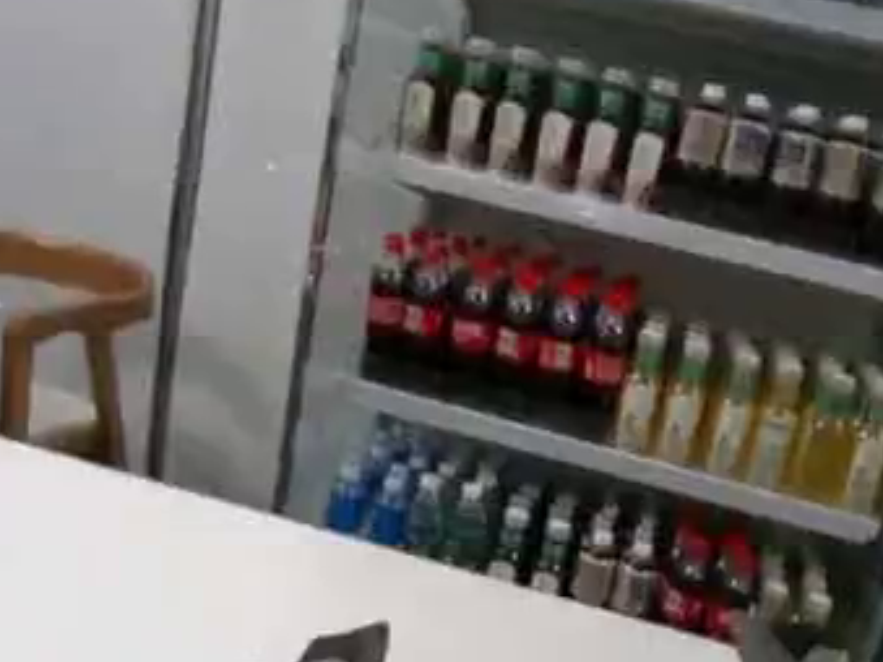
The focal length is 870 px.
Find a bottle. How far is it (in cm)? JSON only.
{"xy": [644, 168], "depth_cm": 128.0}
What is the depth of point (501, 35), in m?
1.581
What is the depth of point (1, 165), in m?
2.086
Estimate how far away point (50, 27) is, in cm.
197.4
